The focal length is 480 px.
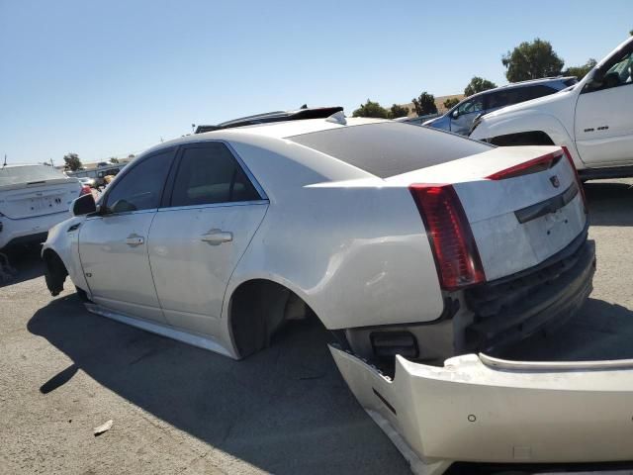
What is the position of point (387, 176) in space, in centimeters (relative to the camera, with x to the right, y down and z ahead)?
(35, -30, 233)

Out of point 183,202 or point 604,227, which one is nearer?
point 183,202

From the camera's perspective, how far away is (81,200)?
4246mm

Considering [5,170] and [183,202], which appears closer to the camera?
[183,202]

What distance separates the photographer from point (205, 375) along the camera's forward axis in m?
3.24

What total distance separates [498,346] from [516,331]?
0.13 metres

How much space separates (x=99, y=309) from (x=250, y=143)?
271 cm

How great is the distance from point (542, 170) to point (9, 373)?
4098 millimetres

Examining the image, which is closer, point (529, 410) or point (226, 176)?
point (529, 410)

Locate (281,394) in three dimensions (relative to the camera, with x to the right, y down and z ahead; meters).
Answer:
(-0.21, 0.95, 2.88)

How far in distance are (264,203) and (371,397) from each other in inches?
46.2

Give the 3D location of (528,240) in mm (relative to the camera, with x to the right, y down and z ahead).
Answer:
(982, 16, 2203)

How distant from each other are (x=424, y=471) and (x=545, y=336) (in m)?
1.00

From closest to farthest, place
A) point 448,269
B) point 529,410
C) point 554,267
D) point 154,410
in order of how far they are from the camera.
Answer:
point 529,410 < point 448,269 < point 554,267 < point 154,410

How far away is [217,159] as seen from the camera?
123 inches

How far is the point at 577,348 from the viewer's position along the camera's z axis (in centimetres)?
271

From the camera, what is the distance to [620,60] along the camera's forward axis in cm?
525

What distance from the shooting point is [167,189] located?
136 inches

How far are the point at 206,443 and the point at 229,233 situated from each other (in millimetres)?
1152

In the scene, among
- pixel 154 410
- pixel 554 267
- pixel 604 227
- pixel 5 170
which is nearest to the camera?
pixel 554 267

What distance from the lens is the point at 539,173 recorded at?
2.37 meters

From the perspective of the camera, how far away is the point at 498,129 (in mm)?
6469

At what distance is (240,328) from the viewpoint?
3.06 metres
